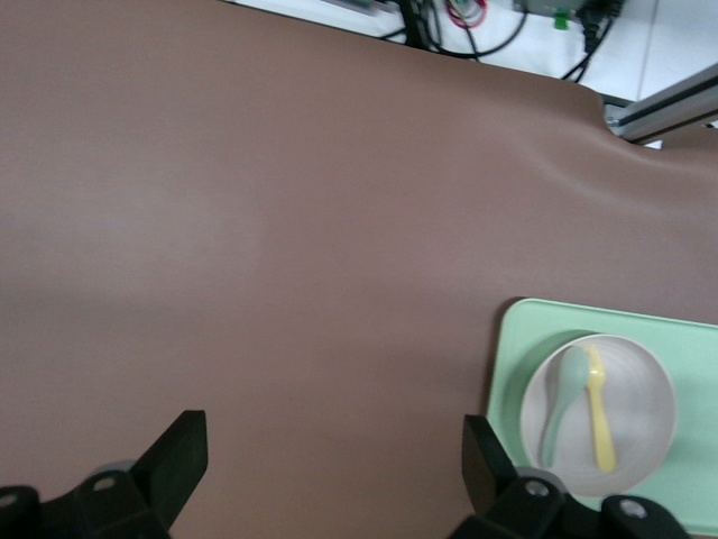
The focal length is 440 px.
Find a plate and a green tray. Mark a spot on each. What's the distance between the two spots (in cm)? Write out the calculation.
Plate: pixel (640, 395), depth ~ 52.3 cm
Green tray: pixel (536, 326), depth ~ 51.6 cm
Offset in the image plane ~ 15.5 cm
Depth offset = 52.3 - 51.6 = 0.7 cm
Total distance = sqrt(offset in the image plane**2 + depth offset**2) = sqrt(15.5**2 + 0.7**2) = 15.5 cm
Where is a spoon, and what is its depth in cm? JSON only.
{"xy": [572, 376], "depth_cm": 50.3}
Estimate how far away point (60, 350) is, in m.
0.460
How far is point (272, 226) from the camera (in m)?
0.483
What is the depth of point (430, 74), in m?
0.500
